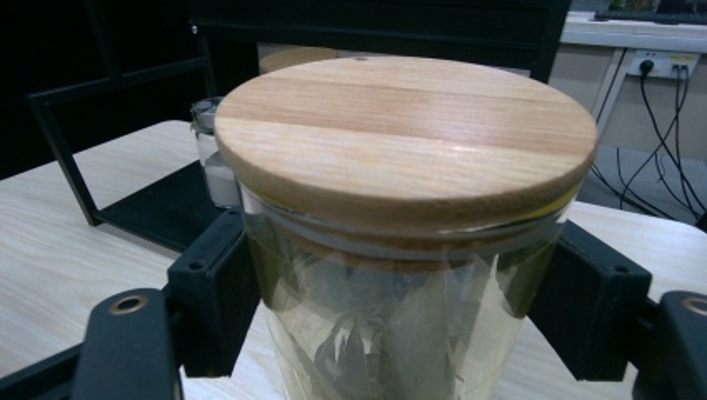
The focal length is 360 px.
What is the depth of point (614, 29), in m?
1.21
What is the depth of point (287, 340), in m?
0.07
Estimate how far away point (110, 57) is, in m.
0.35
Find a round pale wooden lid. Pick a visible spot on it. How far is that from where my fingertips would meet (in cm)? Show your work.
Where the fingertips would meet: at (381, 221), depth ≈ 11.2 cm
Round pale wooden lid: at (399, 144), depth ≈ 5.7 cm
Ahead = object depth − fingertip depth = 5.7 − 11.2 = -5.5 cm
Right of the fingertips ≈ -0.2 cm
Down from the fingertips ≈ -1.5 cm
Distance = √(ahead² + right² + down²) = √((-5.5)² + (-0.2)² + (-1.5)²) = 5.7 cm
